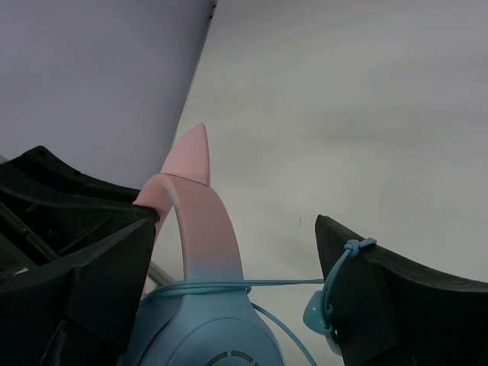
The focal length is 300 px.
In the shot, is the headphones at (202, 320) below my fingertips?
Yes
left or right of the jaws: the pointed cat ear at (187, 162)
Left
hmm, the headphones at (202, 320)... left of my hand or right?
Left
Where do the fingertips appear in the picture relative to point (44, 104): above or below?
Below
